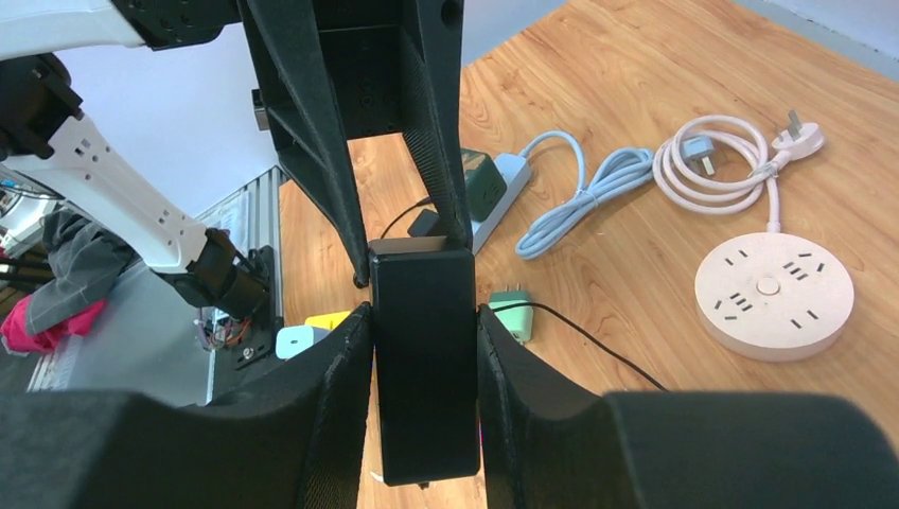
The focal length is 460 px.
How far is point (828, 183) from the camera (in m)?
0.40
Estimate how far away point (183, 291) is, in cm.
56.0
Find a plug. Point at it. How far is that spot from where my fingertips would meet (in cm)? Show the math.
Where the fingertips would meet: at (427, 312), depth ≈ 14.9 cm
Plug: at (800, 138), depth ≈ 40.3 cm
Forward = object depth - fingertip depth = 40.3 - 14.9 = 25.4 cm
Right of the fingertips ≈ 32.3 cm
Down from the fingertips ≈ -12.1 cm
Distance = √(forward² + right² + down²) = √(25.4² + 32.3² + (-12.1)²) = 42.8 cm
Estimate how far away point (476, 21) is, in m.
0.76
